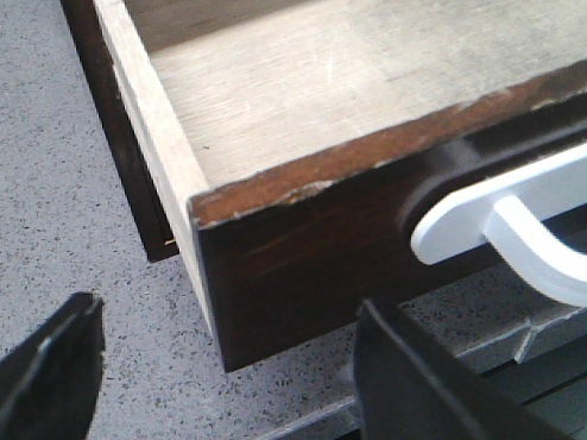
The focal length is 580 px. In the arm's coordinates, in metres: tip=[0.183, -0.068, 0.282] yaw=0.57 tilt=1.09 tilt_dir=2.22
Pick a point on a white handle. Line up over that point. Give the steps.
White handle: at (525, 230)
Spot straight below the gripper: below the picture
Error right in the picture ≈ 0.071 m
Error up in the picture ≈ 0.033 m
Picture right, in the arm's axes = (cos(yaw), sin(yaw)) = (cos(0.57), sin(0.57)) = (0.842, 0.540)
Picture up, in the arm's axes = (-sin(yaw), cos(yaw)) = (-0.540, 0.842)
Move = error right × picture right + error up × picture up = 0.071 × (0.842, 0.540) + 0.033 × (-0.540, 0.842) = (0.042, 0.066) m
Target = tip + move = (0.183, -0.068) + (0.042, 0.066) = (0.225, -0.002) m
Length of the move = √(0.042² + 0.066²) = 0.078 m
Already lined up (within 0.02 m)? 0.078 ≥ 0.02, so no
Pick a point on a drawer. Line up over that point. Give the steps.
Drawer: at (323, 230)
Spot straight below the gripper: below the picture
Error right in the picture ≈ 0.022 m
Error up in the picture ≈ 0.027 m
Picture right, in the arm's axes = (cos(yaw), sin(yaw)) = (cos(0.57), sin(0.57)) = (0.842, 0.540)
Picture up, in the arm's axes = (-sin(yaw), cos(yaw)) = (-0.540, 0.842)
Move = error right × picture right + error up × picture up = 0.022 × (0.842, 0.540) + 0.027 × (-0.540, 0.842) = (0.004, 0.035) m
Target = tip + move = (0.183, -0.068) + (0.004, 0.035) = (0.187, -0.033) m
Length of the move = √(0.004² + 0.035²) = 0.035 m
Already lined up (within 0.02 m)? 0.035 ≥ 0.02, so no
